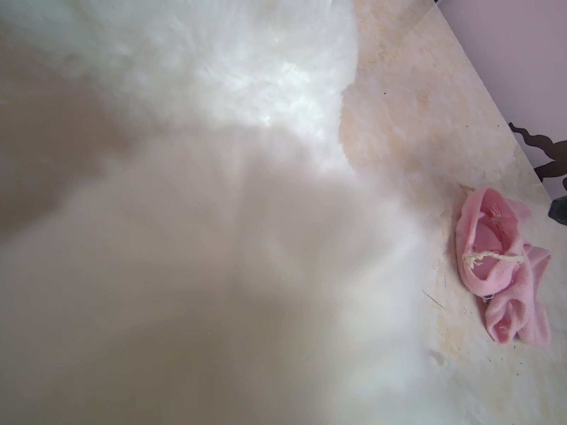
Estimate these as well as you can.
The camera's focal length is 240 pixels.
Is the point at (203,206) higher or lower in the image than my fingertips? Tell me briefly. The point at (203,206) is higher in the image.
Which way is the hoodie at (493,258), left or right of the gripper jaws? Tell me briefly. Right, that's it.
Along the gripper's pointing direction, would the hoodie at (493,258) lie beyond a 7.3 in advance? No
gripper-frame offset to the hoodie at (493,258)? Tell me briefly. Go 8.9 in right, 3.3 in down and 5.8 in forward.
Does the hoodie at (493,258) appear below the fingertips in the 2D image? No.
